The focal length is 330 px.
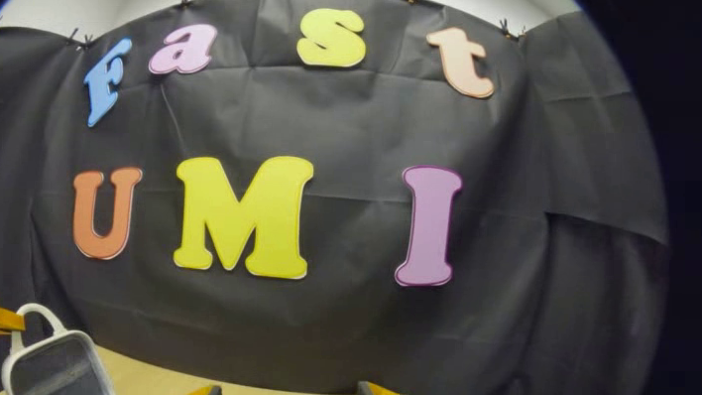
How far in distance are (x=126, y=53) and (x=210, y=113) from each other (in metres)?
0.51

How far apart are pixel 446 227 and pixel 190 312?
675 millimetres

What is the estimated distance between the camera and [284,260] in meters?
0.73

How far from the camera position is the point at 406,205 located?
753mm

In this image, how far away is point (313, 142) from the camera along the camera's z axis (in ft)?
2.55

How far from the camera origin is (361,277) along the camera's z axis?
721mm

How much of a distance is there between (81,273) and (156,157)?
478mm

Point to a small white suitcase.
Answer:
(60, 391)

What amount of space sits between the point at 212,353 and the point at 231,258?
0.30 m

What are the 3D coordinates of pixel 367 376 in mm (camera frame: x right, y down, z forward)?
(60, 492, 700)

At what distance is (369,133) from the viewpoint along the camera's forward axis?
0.79m

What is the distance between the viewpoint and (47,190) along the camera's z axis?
764mm

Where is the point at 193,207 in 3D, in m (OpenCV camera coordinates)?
(-0.381, 0.014, 0.741)

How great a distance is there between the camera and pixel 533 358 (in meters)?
0.73

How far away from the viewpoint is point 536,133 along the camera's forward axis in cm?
85.7
